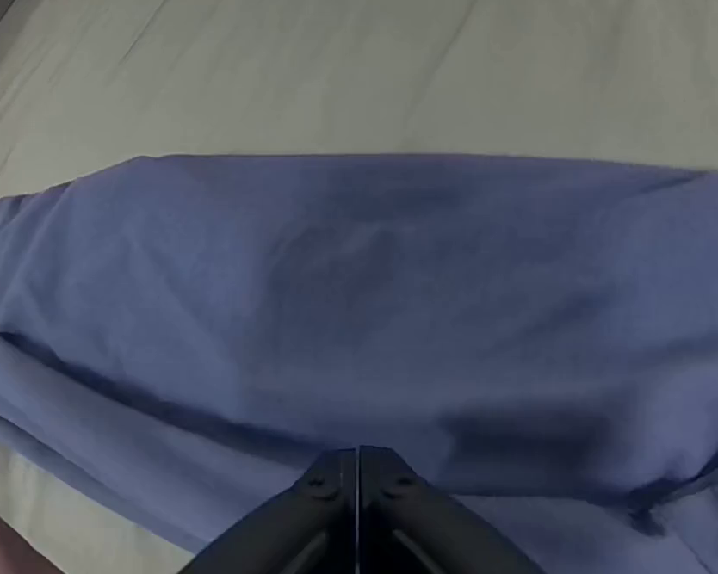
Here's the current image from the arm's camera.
the surface at 419,201 distance from lens (mm) ... 181
greater camera distance (the surface at 156,122, the surface at 437,64) ... surface at 156,122
further back: the surface at 444,336 or the surface at 659,410 ... surface at 444,336
est. distance the surface at 437,64 to the surface at 479,384 (mm) ... 141
